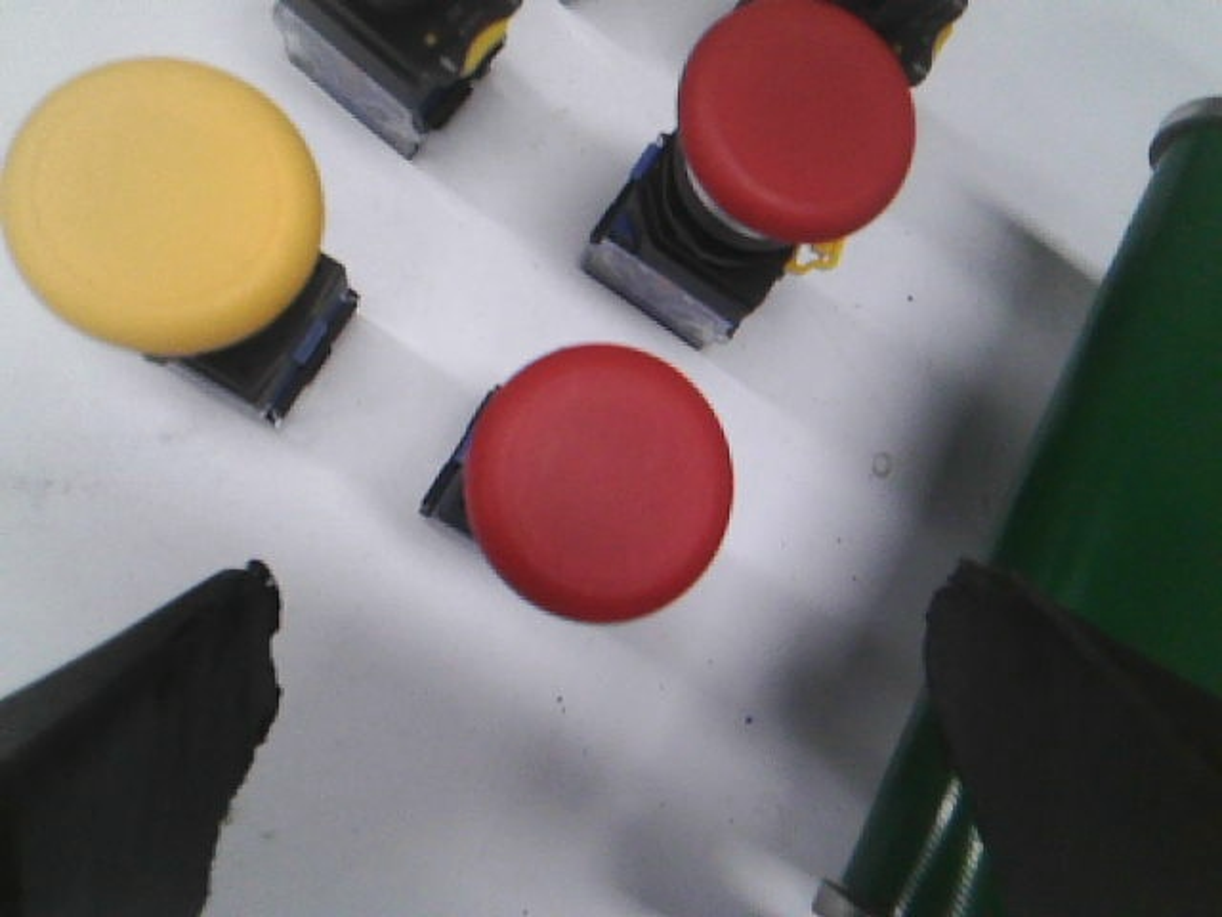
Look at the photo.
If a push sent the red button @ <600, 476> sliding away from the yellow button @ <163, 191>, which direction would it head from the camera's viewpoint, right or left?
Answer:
right
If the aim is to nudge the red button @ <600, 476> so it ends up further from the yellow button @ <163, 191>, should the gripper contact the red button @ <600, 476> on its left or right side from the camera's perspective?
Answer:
left
